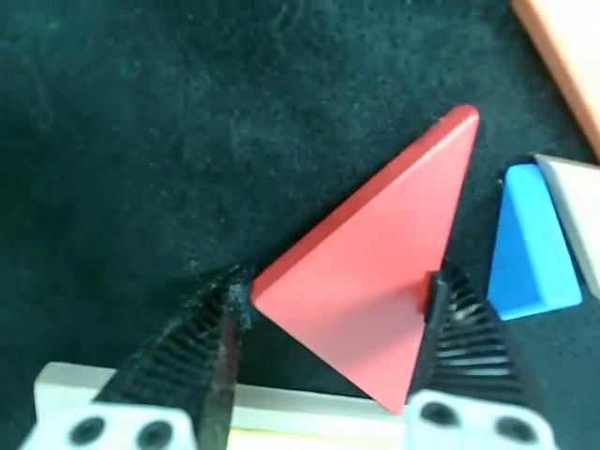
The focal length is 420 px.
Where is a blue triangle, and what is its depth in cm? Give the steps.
Position in the image: (530, 244)
Endpoints: (507, 168), (538, 313)
Span in pixels = √((538 − 507)² + (313 − 168)²) = 148 px
Real span ≈ 4.1 cm
Depth = focal length × real span ÷ span in pixels = 420 × 4.1 ÷ 148 = 11.6 cm
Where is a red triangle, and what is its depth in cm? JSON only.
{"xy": [375, 272], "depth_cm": 11.6}
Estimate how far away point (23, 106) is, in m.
0.101
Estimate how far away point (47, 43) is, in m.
0.096
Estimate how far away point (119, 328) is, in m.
0.129
